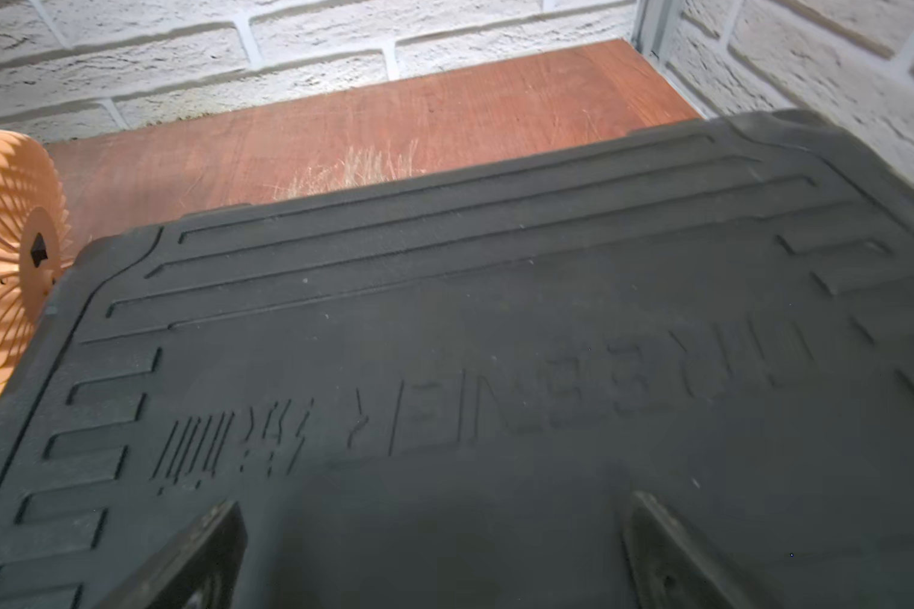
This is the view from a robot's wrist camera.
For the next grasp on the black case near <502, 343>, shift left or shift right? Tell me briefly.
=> My answer: right.
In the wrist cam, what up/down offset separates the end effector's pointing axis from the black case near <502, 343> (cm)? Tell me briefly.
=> Around 1.4 centimetres up, I think.
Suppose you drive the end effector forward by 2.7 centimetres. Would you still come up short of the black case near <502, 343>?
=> yes
